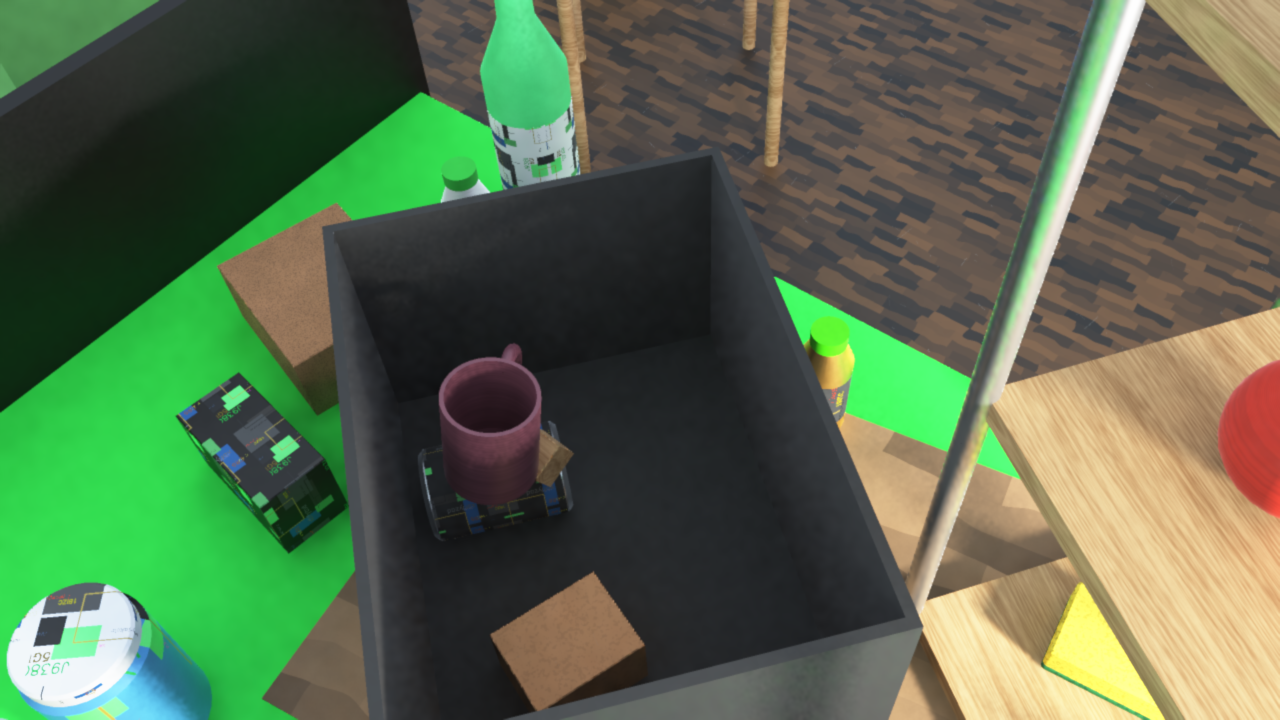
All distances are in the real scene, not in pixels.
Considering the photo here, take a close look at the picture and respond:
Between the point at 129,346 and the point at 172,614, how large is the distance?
0.292 meters

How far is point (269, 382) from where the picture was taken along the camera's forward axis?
1008 millimetres

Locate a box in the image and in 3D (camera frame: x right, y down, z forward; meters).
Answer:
(264,461), at (-0.292, 0.079, 0.867)

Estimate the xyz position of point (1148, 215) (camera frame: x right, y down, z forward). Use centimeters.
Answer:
(97.3, -27.7, 213.6)

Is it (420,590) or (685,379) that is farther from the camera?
(685,379)

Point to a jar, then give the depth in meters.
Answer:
(103, 660), 0.704 meters

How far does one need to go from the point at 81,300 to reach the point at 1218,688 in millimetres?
944

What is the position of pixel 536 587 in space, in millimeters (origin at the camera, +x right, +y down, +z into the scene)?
(-81, 177, 868)

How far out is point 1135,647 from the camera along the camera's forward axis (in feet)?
1.725

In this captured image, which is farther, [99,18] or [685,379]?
[99,18]

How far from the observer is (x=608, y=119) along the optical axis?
2.373 m

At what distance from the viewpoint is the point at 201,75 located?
1002 mm

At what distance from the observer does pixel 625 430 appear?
0.953 meters

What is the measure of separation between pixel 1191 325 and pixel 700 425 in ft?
4.527

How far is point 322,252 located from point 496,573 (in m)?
0.340

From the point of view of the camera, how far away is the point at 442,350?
941 mm

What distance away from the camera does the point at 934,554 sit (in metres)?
0.746

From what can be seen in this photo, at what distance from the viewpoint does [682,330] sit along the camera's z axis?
0.998 metres

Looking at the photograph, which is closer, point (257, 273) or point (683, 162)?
point (683, 162)
